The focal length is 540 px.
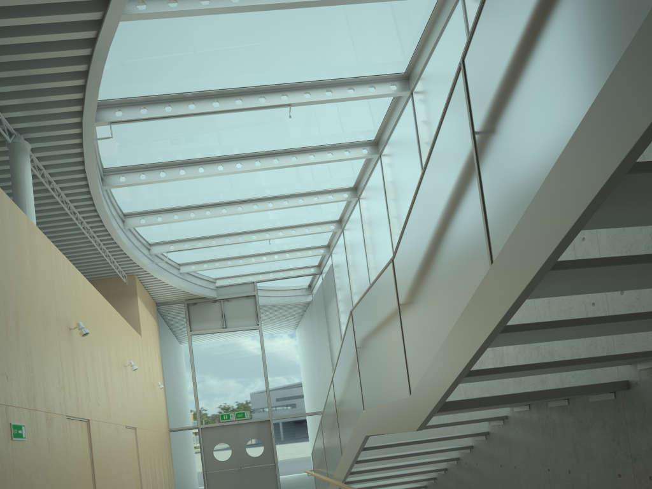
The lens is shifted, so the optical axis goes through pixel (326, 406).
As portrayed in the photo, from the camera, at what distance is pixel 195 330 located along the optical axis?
1515cm

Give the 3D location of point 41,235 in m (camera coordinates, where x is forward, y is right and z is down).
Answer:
(6.03, -3.17, -1.91)

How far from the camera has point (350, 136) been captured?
8.66 m

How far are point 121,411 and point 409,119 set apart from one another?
6.33 metres

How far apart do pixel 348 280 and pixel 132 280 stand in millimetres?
4840

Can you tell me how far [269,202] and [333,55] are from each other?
4.04m

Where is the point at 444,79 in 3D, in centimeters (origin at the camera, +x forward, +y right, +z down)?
(632, 138, -382)

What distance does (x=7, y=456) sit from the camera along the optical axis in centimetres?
454

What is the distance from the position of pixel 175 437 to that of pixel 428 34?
1122cm

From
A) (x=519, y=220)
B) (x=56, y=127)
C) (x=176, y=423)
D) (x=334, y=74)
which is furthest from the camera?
(x=176, y=423)

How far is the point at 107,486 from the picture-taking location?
25.0 ft

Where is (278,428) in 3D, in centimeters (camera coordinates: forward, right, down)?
(1526, -134, 63)

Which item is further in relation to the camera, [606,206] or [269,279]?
[269,279]

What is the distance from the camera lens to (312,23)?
6.01 metres

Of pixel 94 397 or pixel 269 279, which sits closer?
pixel 94 397

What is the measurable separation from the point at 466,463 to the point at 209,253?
884 centimetres

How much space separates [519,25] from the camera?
2035 mm

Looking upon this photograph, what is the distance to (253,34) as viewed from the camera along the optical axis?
6.00 meters

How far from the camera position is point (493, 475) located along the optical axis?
6.14 meters

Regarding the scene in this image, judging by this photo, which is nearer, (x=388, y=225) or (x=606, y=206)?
(x=606, y=206)

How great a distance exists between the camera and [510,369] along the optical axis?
3173 mm

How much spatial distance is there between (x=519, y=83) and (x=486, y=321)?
3.14 ft

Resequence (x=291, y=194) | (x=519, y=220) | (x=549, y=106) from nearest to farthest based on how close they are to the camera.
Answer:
1. (x=549, y=106)
2. (x=519, y=220)
3. (x=291, y=194)
